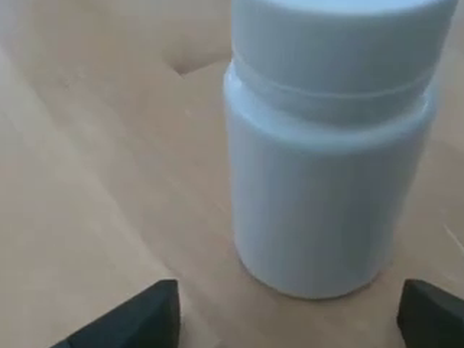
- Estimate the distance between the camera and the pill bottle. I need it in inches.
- 3.2 in.
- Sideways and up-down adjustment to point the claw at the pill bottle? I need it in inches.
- 0.1 in to the right and 1.7 in up.
